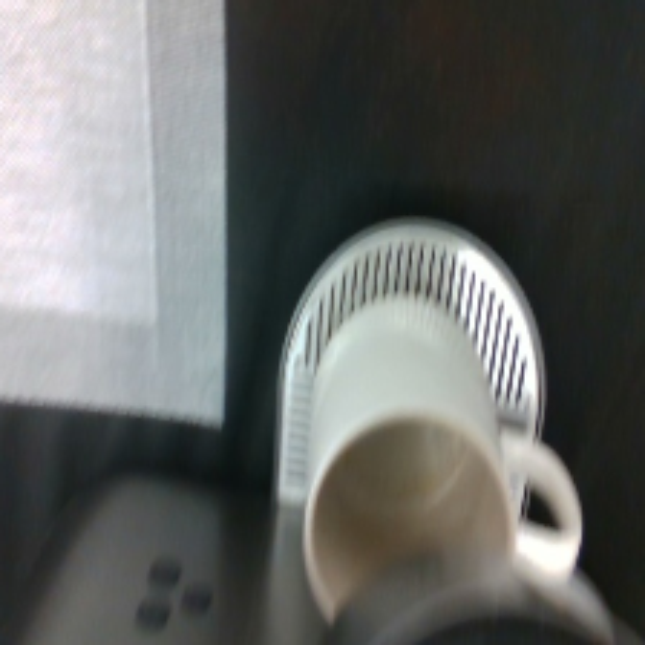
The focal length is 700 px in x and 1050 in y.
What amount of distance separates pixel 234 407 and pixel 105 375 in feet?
0.260

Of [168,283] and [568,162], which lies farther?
[168,283]

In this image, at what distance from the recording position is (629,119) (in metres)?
0.375

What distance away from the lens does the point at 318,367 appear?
0.390 metres

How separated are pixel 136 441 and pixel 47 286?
8.1 cm

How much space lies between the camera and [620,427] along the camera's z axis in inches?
16.59

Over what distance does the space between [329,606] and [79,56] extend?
0.762ft

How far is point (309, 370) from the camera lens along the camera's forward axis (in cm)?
39.7

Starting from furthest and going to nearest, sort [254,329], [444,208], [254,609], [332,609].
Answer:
[254,329], [444,208], [254,609], [332,609]

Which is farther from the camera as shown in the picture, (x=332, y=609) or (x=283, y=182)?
(x=283, y=182)

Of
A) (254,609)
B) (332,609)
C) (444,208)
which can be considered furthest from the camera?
(444,208)

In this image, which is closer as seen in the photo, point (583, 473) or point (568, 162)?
point (568, 162)

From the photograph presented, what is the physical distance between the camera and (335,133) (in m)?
0.384

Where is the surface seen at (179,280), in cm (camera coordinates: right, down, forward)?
(-8.9, -1.6, 41.2)

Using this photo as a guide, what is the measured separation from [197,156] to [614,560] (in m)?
0.301

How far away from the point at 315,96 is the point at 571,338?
0.173m

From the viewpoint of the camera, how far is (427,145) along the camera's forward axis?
15.08 inches

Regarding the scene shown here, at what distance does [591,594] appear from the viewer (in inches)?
17.56

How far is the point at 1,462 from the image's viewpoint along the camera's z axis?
45.2 cm

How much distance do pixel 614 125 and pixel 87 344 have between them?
309mm

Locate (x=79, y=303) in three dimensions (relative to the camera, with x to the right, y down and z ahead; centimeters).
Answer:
(-15.0, -0.8, 42.0)

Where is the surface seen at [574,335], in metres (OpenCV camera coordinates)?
(0.138, 0.005, 0.407)

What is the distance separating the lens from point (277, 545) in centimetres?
39.6
